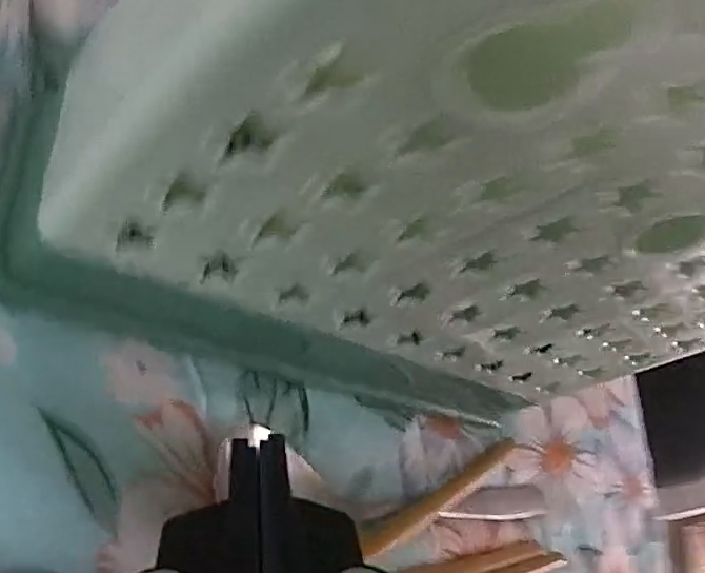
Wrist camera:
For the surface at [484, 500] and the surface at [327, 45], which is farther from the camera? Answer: The surface at [484, 500] is farther.
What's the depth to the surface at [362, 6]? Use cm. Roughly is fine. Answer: It's about 6 cm away.
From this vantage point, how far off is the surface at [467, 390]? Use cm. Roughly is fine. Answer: Looks like 19 cm.
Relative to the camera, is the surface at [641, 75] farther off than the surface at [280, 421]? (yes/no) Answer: No
